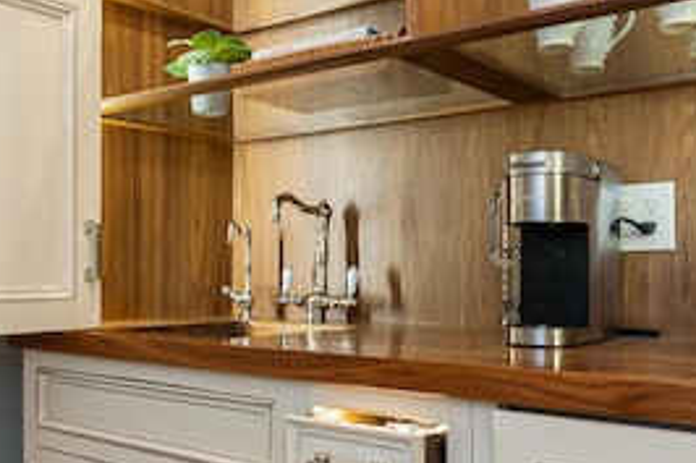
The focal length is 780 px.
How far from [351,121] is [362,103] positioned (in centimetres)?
10

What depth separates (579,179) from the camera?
4.06 feet

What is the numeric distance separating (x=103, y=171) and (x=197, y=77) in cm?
32

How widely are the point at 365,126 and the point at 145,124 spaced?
533mm

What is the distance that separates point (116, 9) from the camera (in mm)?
1966

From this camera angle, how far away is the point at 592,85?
157 cm

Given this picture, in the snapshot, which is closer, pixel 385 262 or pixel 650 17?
pixel 650 17

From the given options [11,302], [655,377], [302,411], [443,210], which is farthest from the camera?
[443,210]

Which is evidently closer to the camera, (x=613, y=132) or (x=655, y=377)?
(x=655, y=377)

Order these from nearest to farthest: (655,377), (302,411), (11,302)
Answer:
(655,377), (302,411), (11,302)

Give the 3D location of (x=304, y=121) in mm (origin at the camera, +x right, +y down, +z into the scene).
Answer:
(-111, -262, 1969)

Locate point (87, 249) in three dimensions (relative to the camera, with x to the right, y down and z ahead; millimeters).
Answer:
(-538, 42, 1597)

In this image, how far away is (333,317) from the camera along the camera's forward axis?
1.89m

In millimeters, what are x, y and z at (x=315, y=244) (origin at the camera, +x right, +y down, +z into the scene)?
(-85, 39, 1962)

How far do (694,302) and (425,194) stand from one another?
613mm

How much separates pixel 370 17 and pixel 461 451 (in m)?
1.27

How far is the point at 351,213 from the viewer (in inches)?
75.6

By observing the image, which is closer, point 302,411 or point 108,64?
point 302,411

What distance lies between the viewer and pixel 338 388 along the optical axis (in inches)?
44.2

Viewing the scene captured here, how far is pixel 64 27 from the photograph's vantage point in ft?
5.27

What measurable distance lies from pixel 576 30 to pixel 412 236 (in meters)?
0.62

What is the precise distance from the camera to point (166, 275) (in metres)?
1.96

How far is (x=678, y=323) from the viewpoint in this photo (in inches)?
57.8
